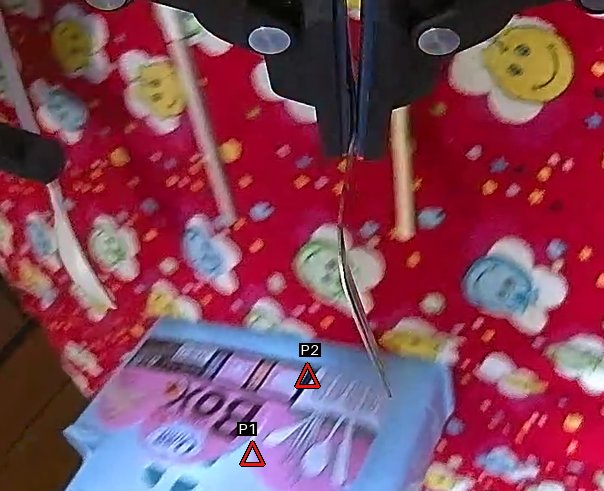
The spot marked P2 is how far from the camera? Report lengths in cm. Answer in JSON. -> {"answer_cm": 24.7}
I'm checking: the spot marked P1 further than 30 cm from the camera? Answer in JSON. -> {"answer": false}
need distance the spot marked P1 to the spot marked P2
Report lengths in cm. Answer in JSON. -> {"answer_cm": 4.9}
